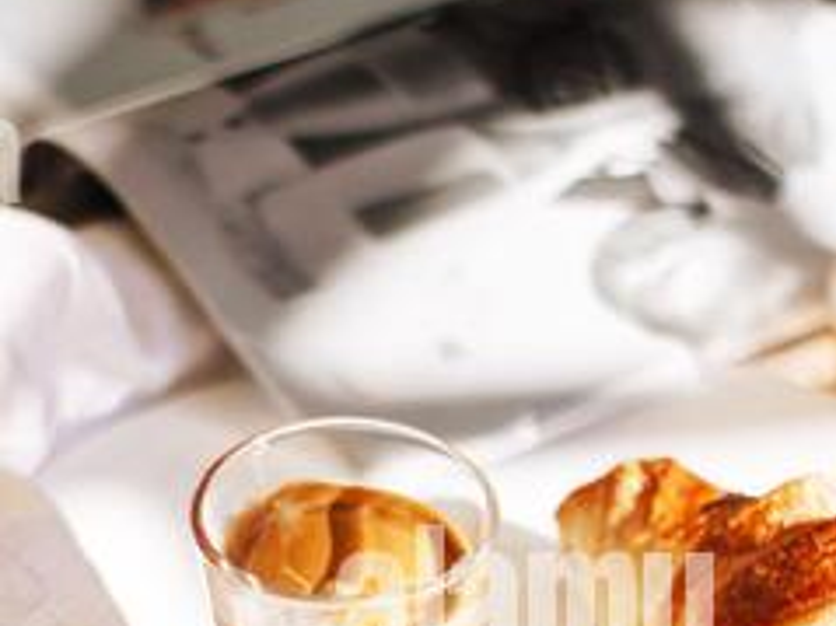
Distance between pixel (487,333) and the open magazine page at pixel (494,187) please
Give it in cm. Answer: 5.4
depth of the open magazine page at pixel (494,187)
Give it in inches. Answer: 38.7
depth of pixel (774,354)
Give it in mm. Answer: 965
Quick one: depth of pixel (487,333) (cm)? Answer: 95.1
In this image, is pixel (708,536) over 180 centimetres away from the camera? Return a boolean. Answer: false
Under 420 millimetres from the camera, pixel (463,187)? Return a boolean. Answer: false
